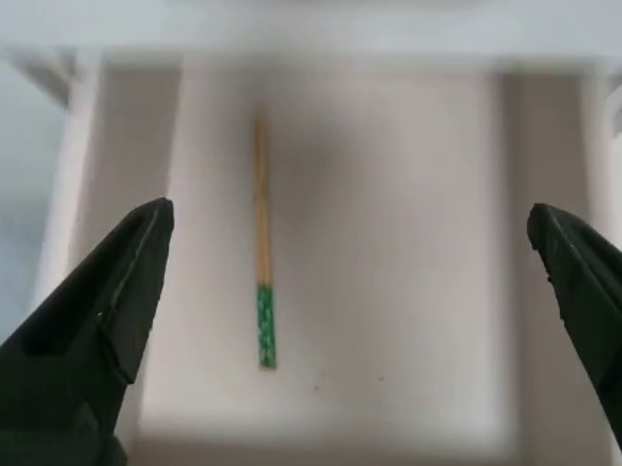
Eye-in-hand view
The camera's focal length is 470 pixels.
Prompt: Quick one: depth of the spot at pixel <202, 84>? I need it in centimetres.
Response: 40.8 centimetres

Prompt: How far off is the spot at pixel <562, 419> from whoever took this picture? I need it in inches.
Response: 12.4 inches

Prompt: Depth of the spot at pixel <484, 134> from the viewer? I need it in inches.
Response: 15.6 inches

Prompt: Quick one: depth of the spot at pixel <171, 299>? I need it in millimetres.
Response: 395 millimetres

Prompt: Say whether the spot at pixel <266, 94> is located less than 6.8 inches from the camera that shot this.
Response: No

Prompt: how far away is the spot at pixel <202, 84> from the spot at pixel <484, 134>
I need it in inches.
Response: 9.7 inches

